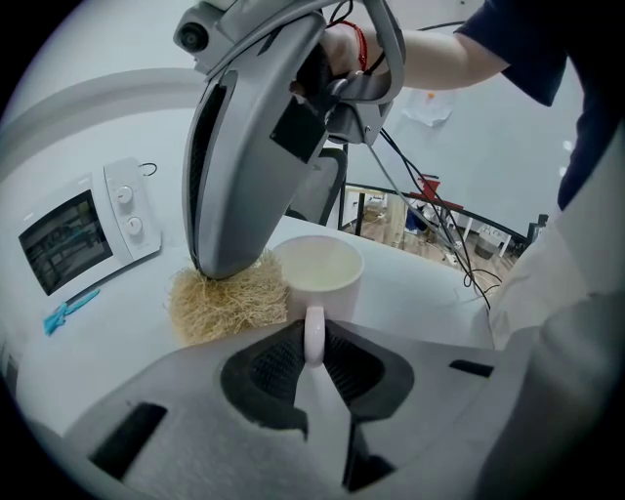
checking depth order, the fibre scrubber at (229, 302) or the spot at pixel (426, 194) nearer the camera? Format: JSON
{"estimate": "fibre scrubber at (229, 302)"}
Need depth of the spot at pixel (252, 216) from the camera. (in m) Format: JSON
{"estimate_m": 0.063}
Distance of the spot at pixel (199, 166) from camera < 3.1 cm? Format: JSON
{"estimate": false}
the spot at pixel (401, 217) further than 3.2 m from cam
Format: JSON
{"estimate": false}
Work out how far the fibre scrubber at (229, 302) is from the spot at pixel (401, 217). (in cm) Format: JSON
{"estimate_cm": 181.5}
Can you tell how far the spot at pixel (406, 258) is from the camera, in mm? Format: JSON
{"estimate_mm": 291}
